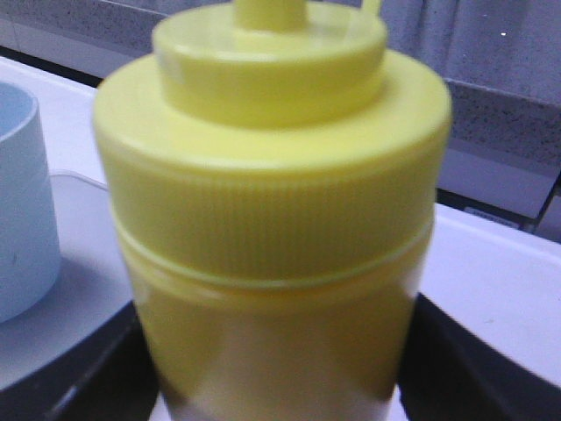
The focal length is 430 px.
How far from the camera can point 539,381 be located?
0.233ft

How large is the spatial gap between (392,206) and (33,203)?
153 mm

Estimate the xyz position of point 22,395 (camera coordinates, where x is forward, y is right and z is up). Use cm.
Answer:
(6.8, -4.0, -3.0)

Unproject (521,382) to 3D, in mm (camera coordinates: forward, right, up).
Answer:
(70, 39, -29)

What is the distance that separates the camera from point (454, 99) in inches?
11.33

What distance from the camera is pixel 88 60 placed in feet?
1.511

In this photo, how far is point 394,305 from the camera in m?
0.077

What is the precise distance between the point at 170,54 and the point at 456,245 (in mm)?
278

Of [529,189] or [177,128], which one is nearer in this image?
[177,128]

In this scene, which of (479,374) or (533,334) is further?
(533,334)

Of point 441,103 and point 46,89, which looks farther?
point 46,89

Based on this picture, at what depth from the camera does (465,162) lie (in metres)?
0.320

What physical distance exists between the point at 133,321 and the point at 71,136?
1.120 feet

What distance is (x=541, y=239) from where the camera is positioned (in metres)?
0.309

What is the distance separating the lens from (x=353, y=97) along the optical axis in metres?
0.063

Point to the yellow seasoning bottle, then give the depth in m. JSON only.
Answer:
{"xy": [272, 193], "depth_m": 0.055}

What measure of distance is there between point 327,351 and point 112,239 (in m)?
0.181

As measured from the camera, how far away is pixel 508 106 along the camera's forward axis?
275 mm

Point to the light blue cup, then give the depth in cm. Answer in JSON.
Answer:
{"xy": [17, 211], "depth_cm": 16.0}
